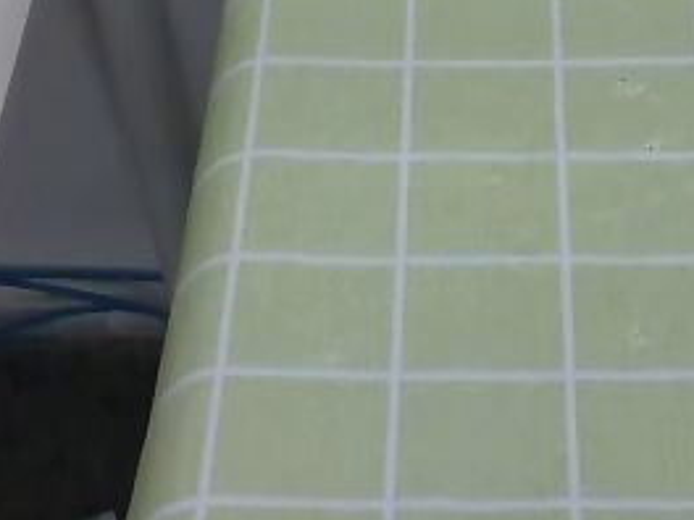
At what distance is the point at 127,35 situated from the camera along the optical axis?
105.8 centimetres

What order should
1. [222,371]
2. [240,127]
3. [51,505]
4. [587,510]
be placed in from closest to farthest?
[587,510]
[222,371]
[240,127]
[51,505]

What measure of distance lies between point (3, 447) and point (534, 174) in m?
1.124

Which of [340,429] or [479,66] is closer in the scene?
[340,429]

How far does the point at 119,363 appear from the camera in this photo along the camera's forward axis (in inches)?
62.33

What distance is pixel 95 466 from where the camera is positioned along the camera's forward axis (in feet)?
4.976

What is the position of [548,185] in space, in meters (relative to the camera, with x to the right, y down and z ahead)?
(0.063, -0.023, 0.494)

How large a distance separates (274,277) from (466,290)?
5.8 cm

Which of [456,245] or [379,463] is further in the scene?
[456,245]

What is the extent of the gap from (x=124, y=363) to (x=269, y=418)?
115.2 centimetres

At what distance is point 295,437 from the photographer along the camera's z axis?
0.444 meters

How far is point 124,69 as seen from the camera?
3.565ft

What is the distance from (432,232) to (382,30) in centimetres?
9.5

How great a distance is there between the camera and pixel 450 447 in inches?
17.20

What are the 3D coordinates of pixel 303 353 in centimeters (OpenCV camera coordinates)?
(-1.2, 2.7, 46.2)

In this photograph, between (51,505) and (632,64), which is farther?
(51,505)

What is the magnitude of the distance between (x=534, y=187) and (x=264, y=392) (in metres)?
0.109

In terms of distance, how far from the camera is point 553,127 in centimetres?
51.0

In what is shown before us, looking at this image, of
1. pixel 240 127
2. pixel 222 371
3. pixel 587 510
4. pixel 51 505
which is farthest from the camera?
pixel 51 505

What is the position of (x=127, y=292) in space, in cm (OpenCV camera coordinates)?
(-20.2, 3.0, 149.2)

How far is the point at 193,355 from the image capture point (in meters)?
0.468

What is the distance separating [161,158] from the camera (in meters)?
1.175

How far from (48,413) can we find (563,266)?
45.10 inches
